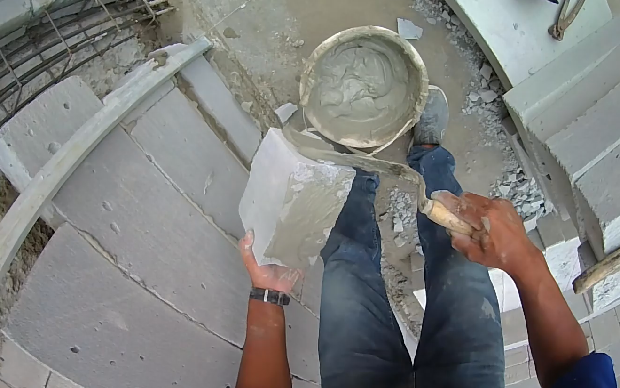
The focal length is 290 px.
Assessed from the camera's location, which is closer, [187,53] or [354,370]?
[354,370]

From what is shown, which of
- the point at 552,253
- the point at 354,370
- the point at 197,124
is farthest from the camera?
the point at 552,253

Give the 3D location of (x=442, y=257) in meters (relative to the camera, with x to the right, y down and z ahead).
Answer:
(0.273, 0.129, 0.542)

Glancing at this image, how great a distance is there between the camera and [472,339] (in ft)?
1.323

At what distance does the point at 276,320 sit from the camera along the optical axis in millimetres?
463

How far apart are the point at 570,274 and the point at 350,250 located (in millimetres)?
1212

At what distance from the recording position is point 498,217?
30.2 cm

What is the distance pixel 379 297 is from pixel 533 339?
0.345m

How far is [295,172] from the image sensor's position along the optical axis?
14.80 inches

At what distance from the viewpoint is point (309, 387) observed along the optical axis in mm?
633

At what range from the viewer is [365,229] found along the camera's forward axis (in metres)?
0.719

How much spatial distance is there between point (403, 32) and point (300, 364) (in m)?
0.897

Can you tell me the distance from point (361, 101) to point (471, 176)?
1.690 feet

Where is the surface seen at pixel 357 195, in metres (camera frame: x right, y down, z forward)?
(0.130, 0.005, 0.794)

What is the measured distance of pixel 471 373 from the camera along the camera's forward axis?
0.364m

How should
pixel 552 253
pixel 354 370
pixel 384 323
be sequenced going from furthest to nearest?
pixel 552 253 → pixel 384 323 → pixel 354 370

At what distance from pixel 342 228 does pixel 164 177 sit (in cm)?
46.7

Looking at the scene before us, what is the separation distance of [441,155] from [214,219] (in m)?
0.597

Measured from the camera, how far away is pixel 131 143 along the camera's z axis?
44.3cm

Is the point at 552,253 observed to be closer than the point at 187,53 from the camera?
No

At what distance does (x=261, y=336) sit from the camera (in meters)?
0.436

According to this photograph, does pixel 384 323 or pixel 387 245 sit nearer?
pixel 384 323

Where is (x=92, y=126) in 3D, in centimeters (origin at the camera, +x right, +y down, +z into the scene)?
(-33.2, -10.3, 34.0)
